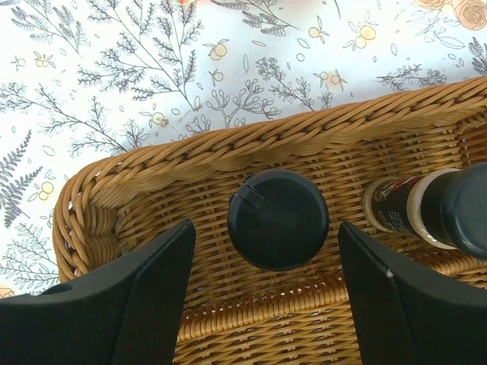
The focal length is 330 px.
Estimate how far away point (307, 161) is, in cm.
23.8
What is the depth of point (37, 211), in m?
0.23
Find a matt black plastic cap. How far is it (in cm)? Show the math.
Pixel: (278, 219)
Opposite edges: (278, 169), (278, 271)
Size in the image = 271 − 169 = 102 px
Real size ≈ 4.0 cm
Distance from the camera = focal length × real size ÷ size in the image = 330 × 4.0 ÷ 102 = 12.9 cm
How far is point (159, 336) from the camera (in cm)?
10.2
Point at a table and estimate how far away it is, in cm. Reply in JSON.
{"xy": [101, 68], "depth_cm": 24.1}
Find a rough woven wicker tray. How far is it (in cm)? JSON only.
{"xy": [307, 132], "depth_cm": 18.7}
